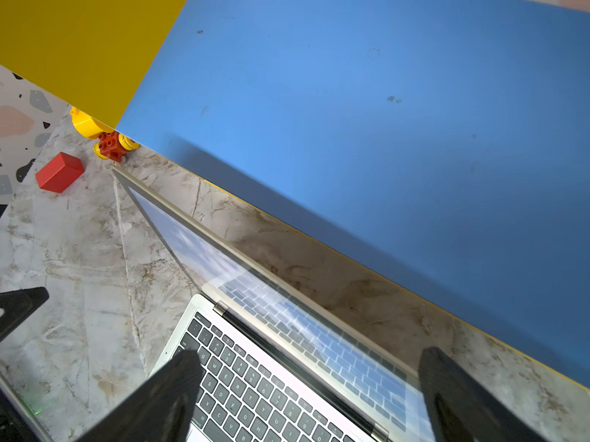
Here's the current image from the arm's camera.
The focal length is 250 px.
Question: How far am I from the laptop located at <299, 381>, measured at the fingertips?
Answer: 22.4 centimetres

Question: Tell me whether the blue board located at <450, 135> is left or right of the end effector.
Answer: right

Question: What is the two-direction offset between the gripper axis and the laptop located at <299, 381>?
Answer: 1.5 centimetres to the left, 19.2 centimetres down

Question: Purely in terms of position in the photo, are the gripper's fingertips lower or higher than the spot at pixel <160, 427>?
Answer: higher

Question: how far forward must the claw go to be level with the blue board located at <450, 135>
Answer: 10.5 centimetres

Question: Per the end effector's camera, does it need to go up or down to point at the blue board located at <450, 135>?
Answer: up

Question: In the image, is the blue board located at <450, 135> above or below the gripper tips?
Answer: above

